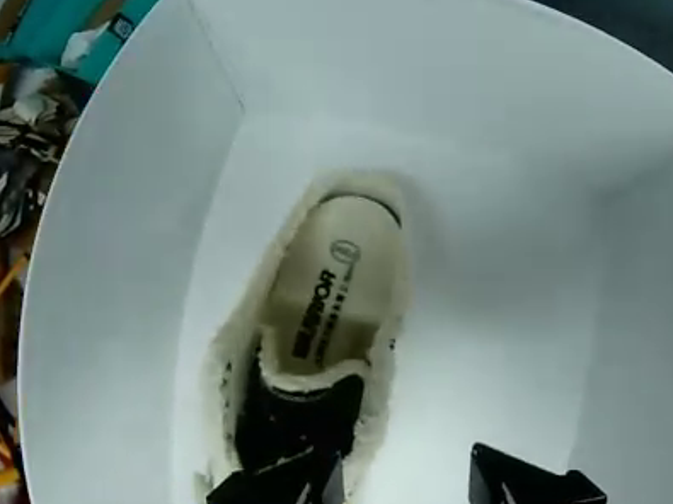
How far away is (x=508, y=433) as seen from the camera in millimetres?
199

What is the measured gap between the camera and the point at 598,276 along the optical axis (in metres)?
0.215

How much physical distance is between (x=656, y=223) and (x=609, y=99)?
3.41 inches

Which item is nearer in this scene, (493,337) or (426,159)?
(493,337)

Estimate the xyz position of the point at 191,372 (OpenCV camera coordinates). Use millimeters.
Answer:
(-102, 76, 223)

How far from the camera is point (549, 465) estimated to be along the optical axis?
191mm

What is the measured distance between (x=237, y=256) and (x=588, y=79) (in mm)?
231

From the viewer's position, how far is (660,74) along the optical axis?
10.2 centimetres

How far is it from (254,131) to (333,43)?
4.09 inches

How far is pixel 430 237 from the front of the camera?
232 millimetres

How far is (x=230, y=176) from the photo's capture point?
0.250 metres

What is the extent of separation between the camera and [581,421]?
0.188 meters

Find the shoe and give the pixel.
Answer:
(329, 314)

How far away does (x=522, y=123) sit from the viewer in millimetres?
190

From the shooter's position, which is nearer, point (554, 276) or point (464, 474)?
point (464, 474)

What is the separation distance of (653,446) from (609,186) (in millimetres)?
187

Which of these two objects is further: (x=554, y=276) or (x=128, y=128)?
(x=554, y=276)

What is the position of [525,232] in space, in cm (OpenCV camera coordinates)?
(13.1, -1.8, 22.9)
